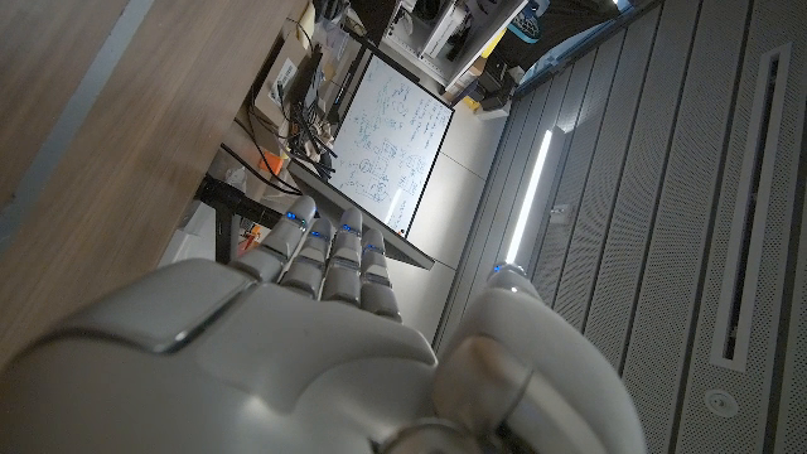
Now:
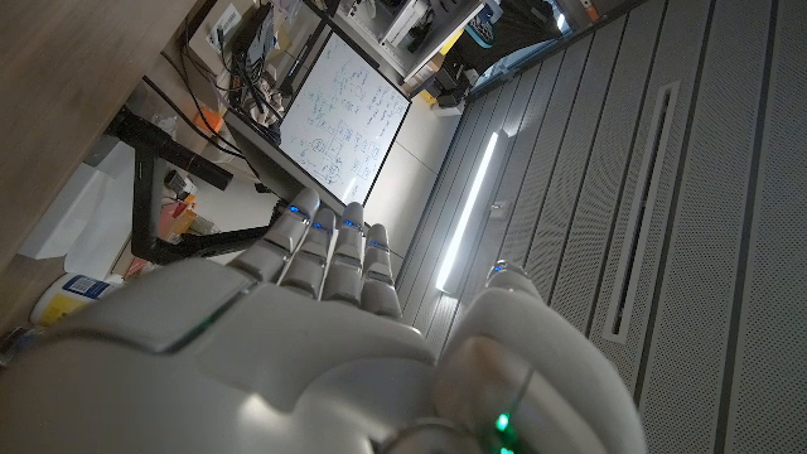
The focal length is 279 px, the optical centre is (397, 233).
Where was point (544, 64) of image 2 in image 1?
[601, 48]
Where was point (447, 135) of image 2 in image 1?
[493, 139]
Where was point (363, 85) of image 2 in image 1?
[405, 100]
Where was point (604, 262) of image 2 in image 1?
[703, 271]
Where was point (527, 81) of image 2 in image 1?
[582, 69]
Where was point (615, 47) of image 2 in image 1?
[693, 15]
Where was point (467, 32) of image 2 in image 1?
[509, 30]
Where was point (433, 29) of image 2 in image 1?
[472, 34]
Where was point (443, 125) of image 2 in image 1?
[488, 129]
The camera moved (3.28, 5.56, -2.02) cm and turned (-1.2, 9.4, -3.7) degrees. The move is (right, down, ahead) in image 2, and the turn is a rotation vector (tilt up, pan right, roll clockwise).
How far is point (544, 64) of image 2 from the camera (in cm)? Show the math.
Same point in image 1: (601, 48)
Lens distortion: small, but non-square pixels can throw off triangulation
Depth ≈ 230.6 cm
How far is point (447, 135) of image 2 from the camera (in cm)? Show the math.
Same point in image 1: (493, 139)
Lens distortion: small
Without the rotation = (493, 139) rotated by (1.2, -9.4, 3.7) degrees = (450, 141)
Disparity in y = 141 - 135 = 6 px, too small to triangulate
Depth ≈ 292.6 cm
